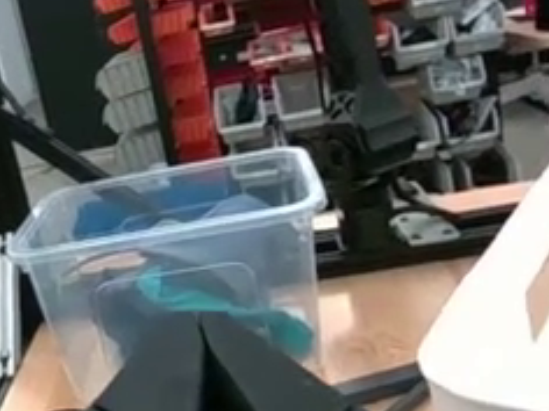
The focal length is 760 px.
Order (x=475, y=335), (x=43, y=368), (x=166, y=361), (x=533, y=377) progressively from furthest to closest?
1. (x=43, y=368)
2. (x=533, y=377)
3. (x=475, y=335)
4. (x=166, y=361)

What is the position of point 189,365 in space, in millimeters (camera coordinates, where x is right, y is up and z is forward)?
(-10, -18, 83)

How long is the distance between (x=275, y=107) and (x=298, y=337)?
1794 millimetres

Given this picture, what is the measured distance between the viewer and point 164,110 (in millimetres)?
2801

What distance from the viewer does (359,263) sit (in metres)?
0.788

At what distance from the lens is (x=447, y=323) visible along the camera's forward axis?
0.232 meters

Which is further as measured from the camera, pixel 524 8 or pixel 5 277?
pixel 524 8

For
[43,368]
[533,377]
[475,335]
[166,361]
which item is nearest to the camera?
[166,361]

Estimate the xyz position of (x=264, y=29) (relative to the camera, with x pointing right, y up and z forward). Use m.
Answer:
(-0.043, 0.547, 2.379)

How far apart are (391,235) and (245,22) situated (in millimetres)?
1681

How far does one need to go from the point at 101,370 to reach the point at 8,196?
8.99 inches

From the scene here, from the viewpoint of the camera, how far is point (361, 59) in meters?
0.741

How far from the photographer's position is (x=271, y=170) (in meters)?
0.700

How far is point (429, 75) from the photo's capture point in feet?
7.725

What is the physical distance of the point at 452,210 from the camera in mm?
874

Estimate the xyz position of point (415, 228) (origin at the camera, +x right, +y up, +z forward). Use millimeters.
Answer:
(138, -24, 818)

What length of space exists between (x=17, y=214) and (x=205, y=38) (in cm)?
169.4

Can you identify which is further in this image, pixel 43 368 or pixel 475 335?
pixel 43 368

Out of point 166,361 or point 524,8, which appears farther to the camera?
point 524,8

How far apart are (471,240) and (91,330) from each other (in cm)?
38.9

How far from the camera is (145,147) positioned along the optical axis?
9.342ft

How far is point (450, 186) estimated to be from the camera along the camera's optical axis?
2.446 m

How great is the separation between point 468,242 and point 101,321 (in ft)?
1.247
